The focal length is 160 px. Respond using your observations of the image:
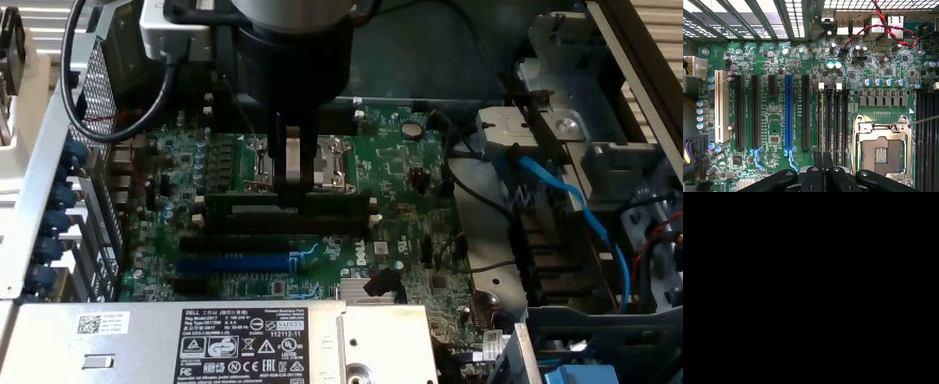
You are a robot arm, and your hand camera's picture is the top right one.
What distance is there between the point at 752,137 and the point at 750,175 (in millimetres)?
49

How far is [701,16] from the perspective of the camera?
0.20 m

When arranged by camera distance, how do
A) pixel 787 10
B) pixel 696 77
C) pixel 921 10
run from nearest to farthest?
1. pixel 787 10
2. pixel 921 10
3. pixel 696 77

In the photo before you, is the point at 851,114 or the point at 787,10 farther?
the point at 851,114

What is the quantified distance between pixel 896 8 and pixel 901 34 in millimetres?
27

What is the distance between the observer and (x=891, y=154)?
19.7 cm

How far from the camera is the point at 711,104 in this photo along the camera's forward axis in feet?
0.64

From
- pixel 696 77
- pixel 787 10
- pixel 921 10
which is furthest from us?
pixel 696 77

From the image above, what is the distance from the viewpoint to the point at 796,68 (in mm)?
198

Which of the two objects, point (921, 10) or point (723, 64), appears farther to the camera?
point (723, 64)

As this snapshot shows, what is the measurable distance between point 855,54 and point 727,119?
0.18 m

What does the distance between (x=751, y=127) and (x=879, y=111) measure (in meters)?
0.16

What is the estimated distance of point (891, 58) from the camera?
0.20m

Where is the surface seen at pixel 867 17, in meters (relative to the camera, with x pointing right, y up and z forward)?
(0.062, 0.088, 0.171)

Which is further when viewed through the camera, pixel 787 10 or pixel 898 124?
pixel 898 124

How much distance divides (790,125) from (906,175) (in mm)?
159

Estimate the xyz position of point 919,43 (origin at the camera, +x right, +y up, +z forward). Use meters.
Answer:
(0.137, 0.069, 0.197)

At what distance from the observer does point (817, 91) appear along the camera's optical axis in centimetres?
19.8

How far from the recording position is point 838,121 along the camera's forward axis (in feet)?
0.65

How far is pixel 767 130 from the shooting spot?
0.652 ft

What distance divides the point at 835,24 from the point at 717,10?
0.510 feet

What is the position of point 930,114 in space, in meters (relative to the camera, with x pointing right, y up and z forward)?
(0.150, -0.021, 0.195)

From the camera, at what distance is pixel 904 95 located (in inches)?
7.77
